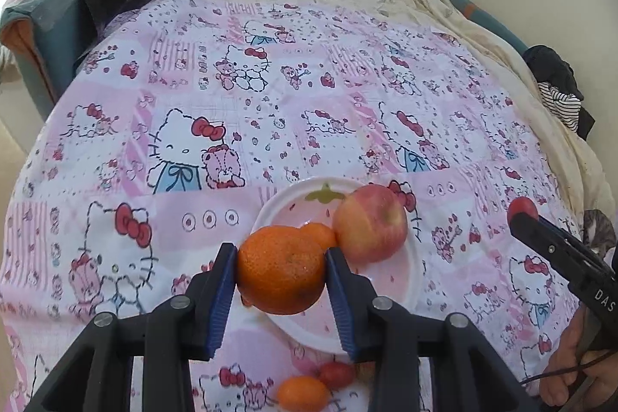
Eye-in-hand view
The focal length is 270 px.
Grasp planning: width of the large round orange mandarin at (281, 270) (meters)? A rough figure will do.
0.04 meters
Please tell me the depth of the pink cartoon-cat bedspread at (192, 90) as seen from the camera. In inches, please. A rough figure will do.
14 inches
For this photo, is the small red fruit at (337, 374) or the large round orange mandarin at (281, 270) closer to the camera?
the large round orange mandarin
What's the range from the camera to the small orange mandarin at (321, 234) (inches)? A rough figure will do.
10 inches
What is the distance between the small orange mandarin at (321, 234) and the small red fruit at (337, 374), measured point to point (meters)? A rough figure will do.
0.14 meters
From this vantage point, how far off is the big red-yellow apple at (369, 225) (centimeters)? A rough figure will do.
24 centimeters
